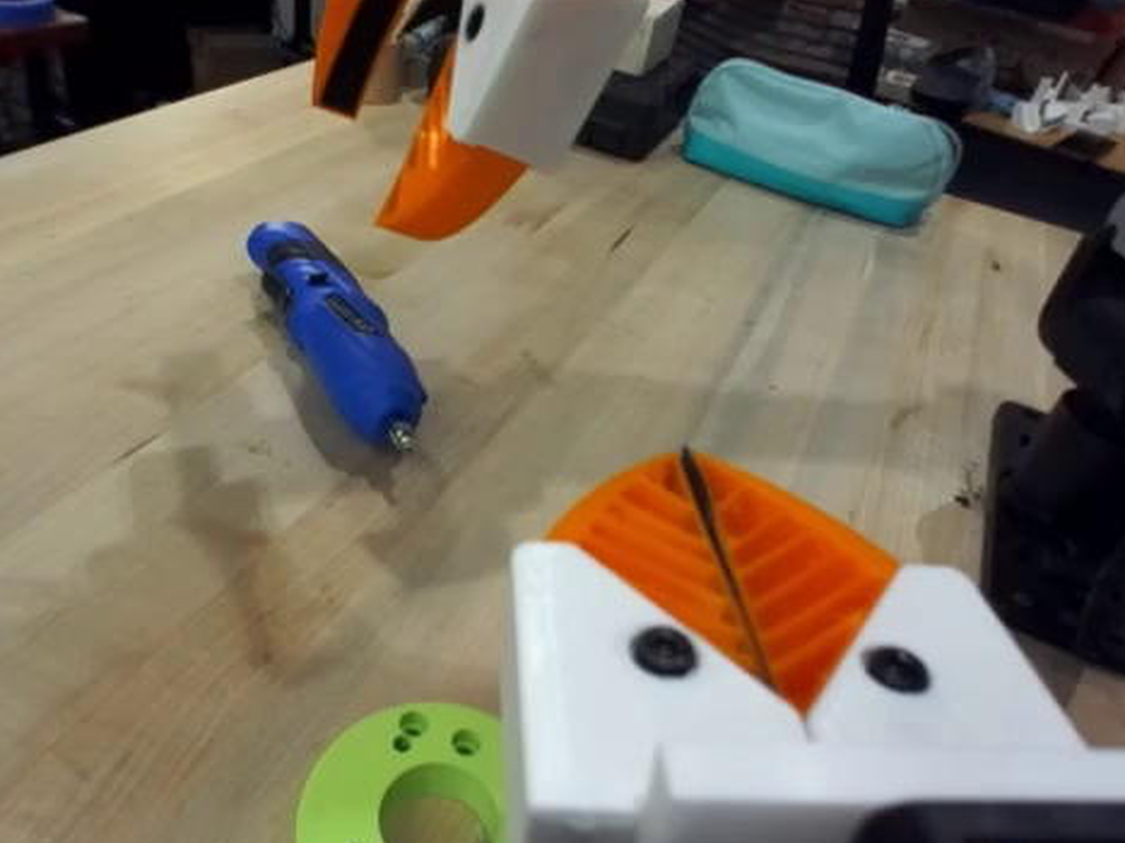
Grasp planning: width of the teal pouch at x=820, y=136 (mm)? 102mm
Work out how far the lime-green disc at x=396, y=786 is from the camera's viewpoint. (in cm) 29.3cm
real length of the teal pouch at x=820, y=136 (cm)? 23.6cm
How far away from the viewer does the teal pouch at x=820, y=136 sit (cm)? 77.9cm
